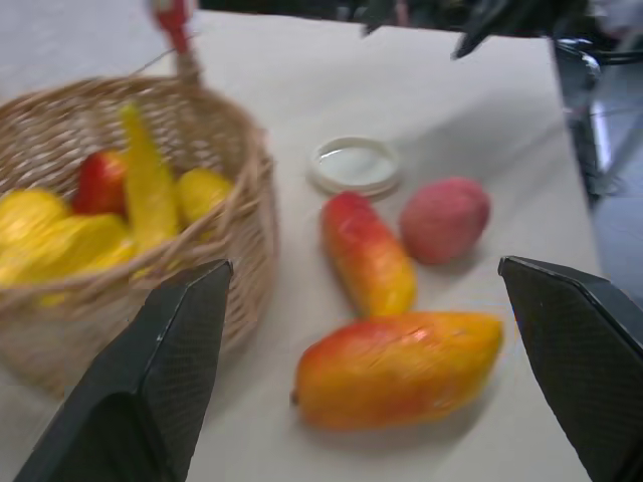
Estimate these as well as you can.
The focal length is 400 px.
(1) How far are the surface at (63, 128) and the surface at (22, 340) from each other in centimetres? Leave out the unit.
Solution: 17.1
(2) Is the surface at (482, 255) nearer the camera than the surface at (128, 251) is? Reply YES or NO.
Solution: NO.
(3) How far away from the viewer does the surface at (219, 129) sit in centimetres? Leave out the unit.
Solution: 28.8
